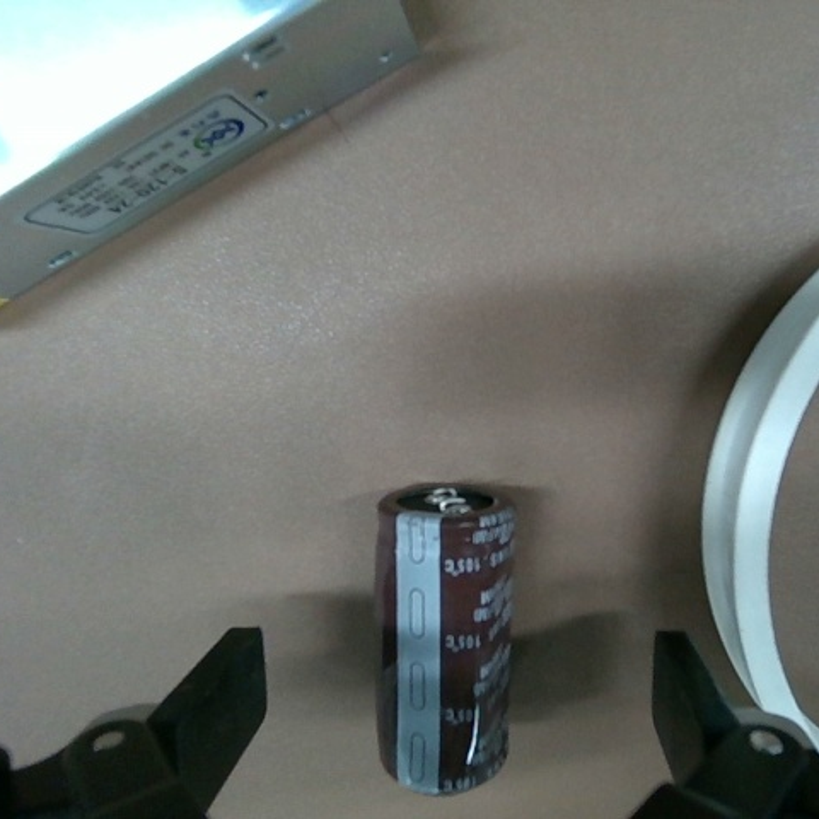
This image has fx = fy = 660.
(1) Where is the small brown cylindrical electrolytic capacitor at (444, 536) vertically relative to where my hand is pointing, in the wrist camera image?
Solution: Up: 41 mm.
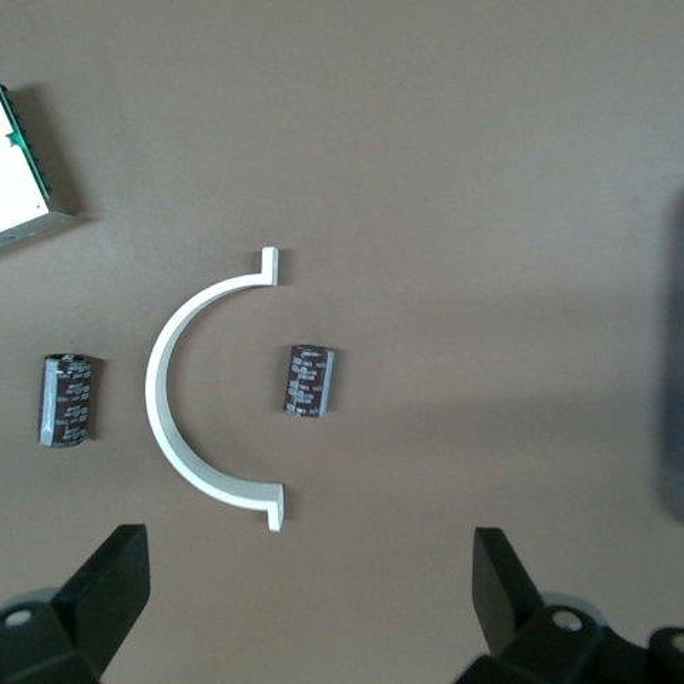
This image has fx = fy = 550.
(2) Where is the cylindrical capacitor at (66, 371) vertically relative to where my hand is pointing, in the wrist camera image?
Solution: Up: 28 mm.
